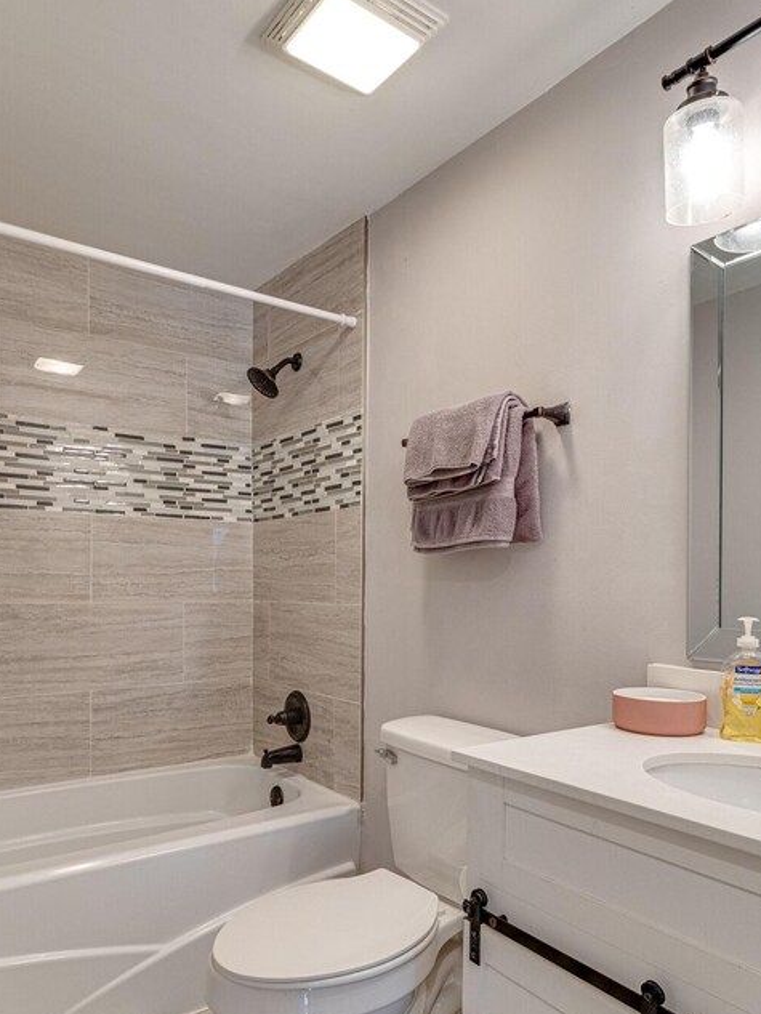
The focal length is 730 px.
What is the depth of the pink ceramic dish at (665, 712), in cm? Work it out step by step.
Edges: (611, 711), (707, 715)
True size ≈ 16.8 cm
Size in the image = √((707 - 611)² + (715 - 711)²) = 96 px
Distance = focal length · true size / size in the image = 730 · 16.8 / 96 = 127.8 cm
